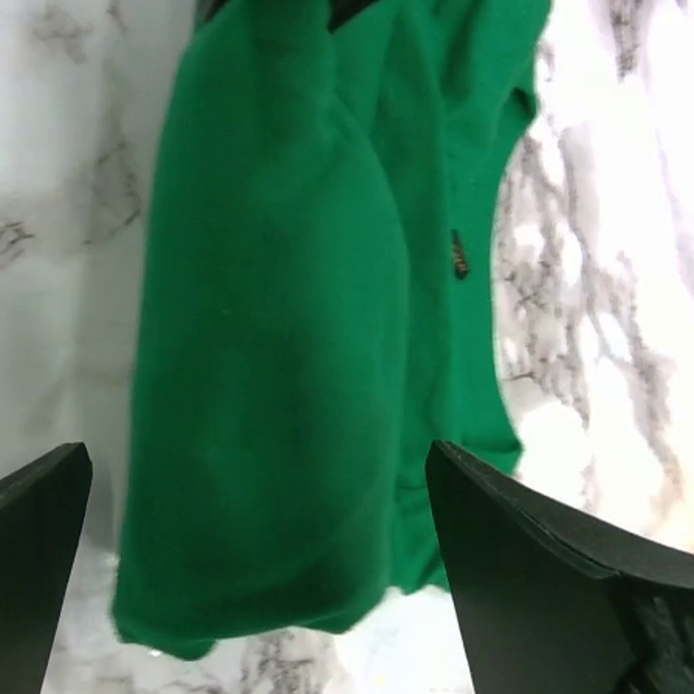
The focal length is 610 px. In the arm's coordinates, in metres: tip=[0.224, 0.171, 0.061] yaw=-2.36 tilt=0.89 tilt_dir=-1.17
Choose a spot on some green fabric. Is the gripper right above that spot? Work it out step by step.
Green fabric: pixel (316, 341)
Where the gripper would land: (256, 455)
Gap right in the image ≈ 0.009 m
Gap up in the image ≈ 0.028 m
Image right, in the arm's axes = (cos(yaw), sin(yaw)) = (cos(-2.36), sin(-2.36)) = (-0.710, -0.704)
Image up, in the arm's axes = (-sin(yaw), cos(yaw)) = (0.704, -0.710)
Move = gap right * image right + gap up * image up = 0.009 * (-0.710, -0.704) + 0.028 * (0.704, -0.710) = (0.013, -0.026) m
Target = tip + move = (0.224, 0.171) + (0.013, -0.026) = (0.237, 0.145) m
Length of the move = sqrt(0.013^2 + (-0.026)^2) = 0.029 m
Lined up (within 0.02 m)? 0.029 >= 0.02, so no
